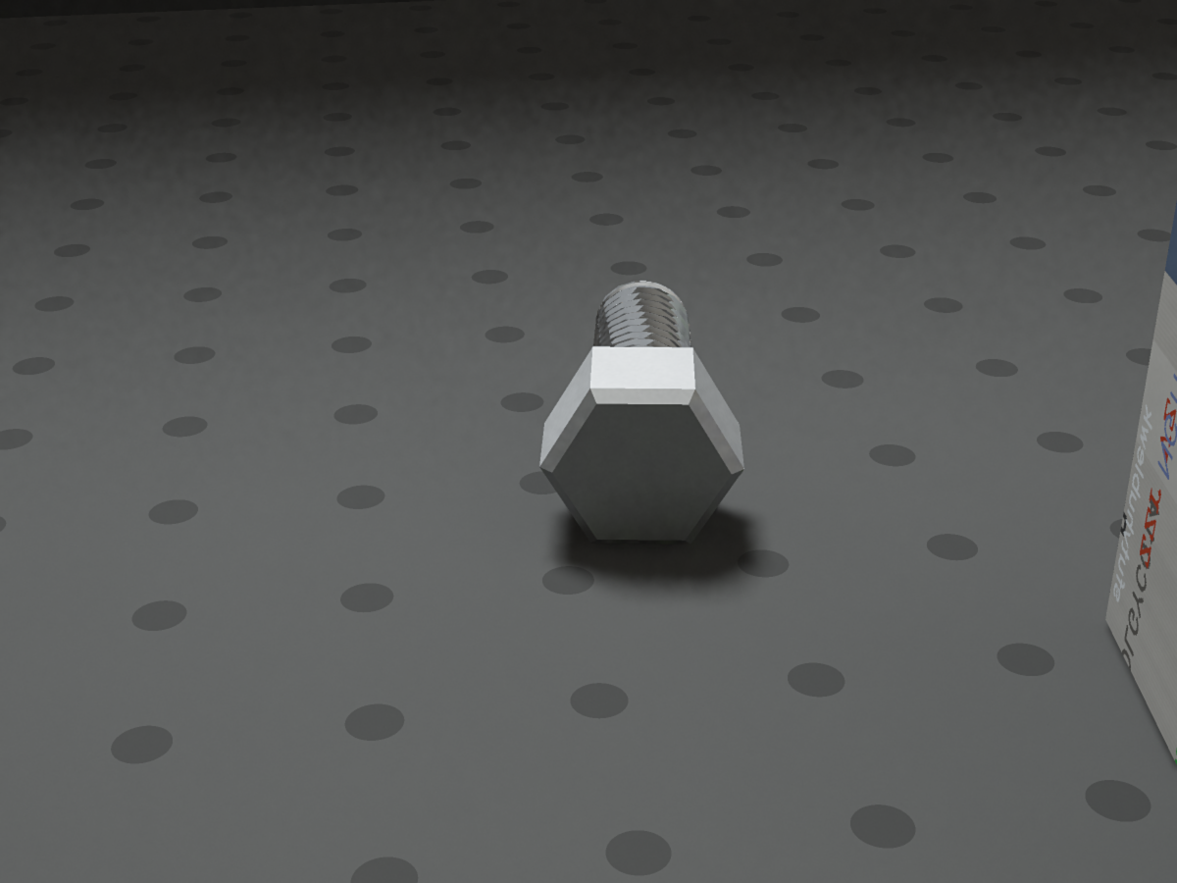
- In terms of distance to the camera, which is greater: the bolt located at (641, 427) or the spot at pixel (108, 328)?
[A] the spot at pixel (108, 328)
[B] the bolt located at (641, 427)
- A
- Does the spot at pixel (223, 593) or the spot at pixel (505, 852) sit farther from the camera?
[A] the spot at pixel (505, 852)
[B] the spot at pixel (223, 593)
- B
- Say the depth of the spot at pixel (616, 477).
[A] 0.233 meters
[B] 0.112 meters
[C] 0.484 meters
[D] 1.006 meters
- A
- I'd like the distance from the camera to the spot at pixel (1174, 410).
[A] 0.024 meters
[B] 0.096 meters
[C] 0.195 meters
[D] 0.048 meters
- C
